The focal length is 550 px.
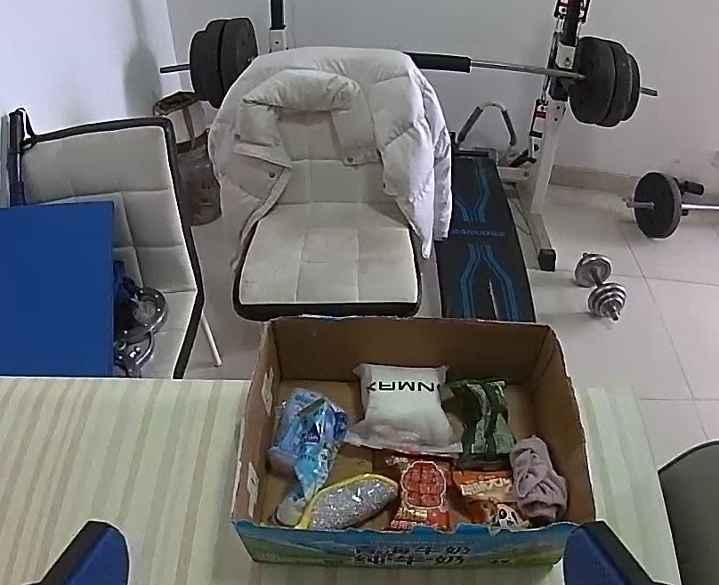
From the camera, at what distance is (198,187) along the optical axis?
2.081 metres

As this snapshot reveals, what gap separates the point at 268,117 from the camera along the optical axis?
4.297ft

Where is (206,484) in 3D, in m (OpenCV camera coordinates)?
(-0.177, 0.218, 0.585)

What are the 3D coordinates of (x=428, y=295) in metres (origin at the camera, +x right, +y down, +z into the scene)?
(0.218, 0.007, 1.731)

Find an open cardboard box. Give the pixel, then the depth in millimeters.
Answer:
(568, 402), 549 millimeters

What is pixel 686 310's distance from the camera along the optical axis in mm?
1824

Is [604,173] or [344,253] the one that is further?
[604,173]

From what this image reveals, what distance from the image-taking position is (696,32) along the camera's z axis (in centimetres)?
179.1

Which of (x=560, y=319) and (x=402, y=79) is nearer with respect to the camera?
(x=402, y=79)

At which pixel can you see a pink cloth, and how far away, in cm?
(537, 480), 51.2 cm

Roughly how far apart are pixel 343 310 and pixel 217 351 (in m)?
0.575

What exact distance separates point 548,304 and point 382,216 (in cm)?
73.0

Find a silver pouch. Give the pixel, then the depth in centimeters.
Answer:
[353, 503], 52.7 centimeters

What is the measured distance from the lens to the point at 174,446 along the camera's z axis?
62.0 cm

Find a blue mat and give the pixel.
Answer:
[47,286]

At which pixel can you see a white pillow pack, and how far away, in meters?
(400, 404), 0.596 meters

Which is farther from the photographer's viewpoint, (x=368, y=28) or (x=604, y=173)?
(x=604, y=173)

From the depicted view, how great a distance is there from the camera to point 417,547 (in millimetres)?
461

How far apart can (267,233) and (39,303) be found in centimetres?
60.8

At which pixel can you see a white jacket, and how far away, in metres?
(401, 130), 1.322 metres

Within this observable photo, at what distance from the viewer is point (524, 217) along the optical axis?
7.060 ft

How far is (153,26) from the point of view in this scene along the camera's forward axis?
176.2 cm

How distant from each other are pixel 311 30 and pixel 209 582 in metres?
1.969
